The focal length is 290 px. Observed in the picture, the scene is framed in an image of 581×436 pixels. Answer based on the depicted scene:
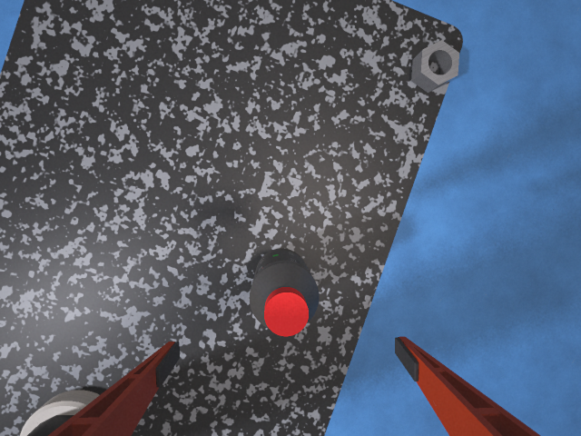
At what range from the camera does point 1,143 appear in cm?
28.7

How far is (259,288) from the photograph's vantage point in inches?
8.59

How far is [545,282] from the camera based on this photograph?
1.075 ft

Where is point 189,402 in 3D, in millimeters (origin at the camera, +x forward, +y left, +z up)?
(308, 108, -197)

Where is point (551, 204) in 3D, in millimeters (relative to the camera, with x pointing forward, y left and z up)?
(324, -293, 15)

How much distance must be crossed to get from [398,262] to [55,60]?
408 millimetres

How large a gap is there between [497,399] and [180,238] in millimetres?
398

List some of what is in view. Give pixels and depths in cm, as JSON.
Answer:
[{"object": "nut", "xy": [443, 61], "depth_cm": 30.1}, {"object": "bottle", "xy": [283, 292], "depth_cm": 19.2}]

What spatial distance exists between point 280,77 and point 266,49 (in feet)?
0.10

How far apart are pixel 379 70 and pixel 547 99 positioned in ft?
0.63

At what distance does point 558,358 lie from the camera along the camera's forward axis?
1.090 feet

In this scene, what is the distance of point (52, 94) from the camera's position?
0.29 metres

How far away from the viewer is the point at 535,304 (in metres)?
0.33

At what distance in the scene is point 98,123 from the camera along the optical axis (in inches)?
11.47

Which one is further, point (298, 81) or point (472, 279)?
point (472, 279)

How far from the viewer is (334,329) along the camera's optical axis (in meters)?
0.32

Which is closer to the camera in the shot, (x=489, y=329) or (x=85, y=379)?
(x=85, y=379)
